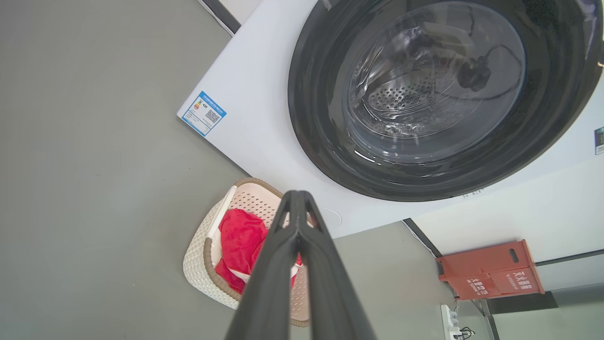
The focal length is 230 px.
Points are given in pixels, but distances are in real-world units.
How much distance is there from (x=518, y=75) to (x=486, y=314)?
222.9 centimetres

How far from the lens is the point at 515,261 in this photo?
1.231 metres

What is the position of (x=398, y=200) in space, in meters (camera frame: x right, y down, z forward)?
(0.233, 0.088, 0.545)

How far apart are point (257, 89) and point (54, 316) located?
18.75 inches

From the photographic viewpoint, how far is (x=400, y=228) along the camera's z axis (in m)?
1.235

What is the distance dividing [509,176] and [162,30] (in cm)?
93.5

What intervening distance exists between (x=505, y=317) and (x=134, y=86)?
2.745 metres

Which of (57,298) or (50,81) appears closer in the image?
(57,298)

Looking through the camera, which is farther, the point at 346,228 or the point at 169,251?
the point at 346,228

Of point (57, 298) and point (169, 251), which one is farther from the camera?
point (169, 251)

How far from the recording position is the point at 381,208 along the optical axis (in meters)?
0.607

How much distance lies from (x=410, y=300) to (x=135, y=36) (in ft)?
4.511

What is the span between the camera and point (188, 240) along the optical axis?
0.472 meters

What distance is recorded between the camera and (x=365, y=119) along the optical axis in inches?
18.69

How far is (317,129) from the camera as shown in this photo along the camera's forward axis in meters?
0.469

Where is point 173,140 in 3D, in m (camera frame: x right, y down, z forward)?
(-0.299, -0.054, 0.540)

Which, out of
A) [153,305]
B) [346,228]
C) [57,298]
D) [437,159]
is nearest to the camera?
[57,298]

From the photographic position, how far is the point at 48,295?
0.996 ft

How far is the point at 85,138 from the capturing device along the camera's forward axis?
41.8 cm

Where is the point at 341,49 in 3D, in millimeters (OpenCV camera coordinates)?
(66, -182, 366)

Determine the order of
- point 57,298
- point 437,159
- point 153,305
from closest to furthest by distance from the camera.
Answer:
1. point 57,298
2. point 153,305
3. point 437,159

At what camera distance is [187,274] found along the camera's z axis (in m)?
0.397

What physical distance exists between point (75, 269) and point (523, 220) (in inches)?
65.53
